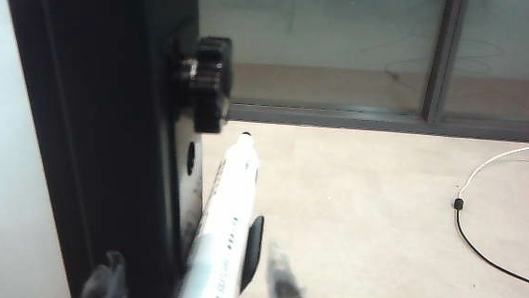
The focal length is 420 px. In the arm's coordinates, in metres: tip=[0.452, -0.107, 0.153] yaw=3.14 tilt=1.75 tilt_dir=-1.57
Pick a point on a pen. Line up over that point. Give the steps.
Pen: at (223, 242)
Spot straight below the gripper: (194, 288)
Offset right in the picture ≈ 0.006 m
Offset up in the picture ≈ 0.016 m
Picture right, in the arm's axes = (cos(yaw), sin(yaw)) = (cos(3.14), sin(3.14)) = (-1.000, 0.002)
Picture up, in the arm's axes = (-sin(yaw), cos(yaw)) = (-0.002, -1.000)
Move = offset right × picture right + offset up × picture up = 0.006 × (-1.000, 0.002) + 0.016 × (-0.002, -1.000) = (-0.006, -0.016) m
Target = tip + move = (0.452, -0.107) + (-0.006, -0.016) = (0.446, -0.123) m
Length of the move = √((-0.006)² + (-0.016)²) = 0.017 m
Lined up to begin with (within 0.02 m)? 0.017 < 0.02, so yes
